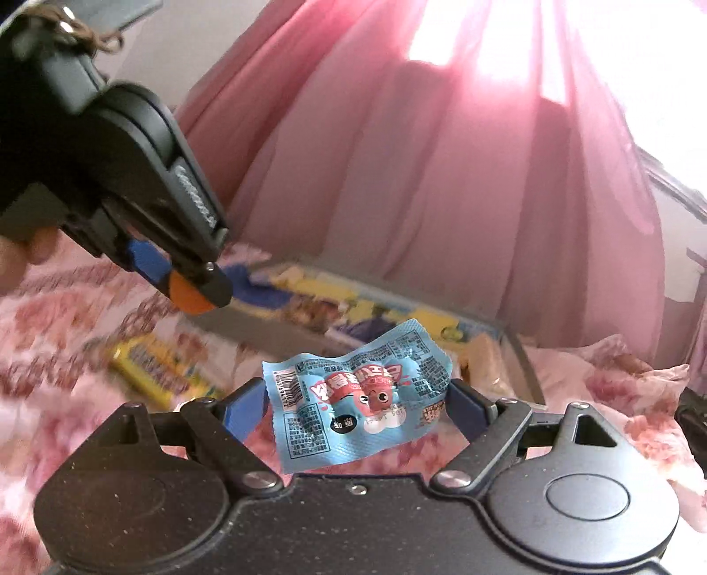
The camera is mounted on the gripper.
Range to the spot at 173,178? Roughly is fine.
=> Around 4 in.
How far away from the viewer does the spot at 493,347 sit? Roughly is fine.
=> Around 13 in.
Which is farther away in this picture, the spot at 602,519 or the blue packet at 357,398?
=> The blue packet at 357,398.
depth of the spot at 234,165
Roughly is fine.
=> Around 25 in.
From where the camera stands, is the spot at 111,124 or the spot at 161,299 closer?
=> The spot at 111,124.
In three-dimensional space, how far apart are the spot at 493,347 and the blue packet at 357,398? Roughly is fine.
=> Around 10 in.
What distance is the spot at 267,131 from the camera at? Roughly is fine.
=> Around 24 in.
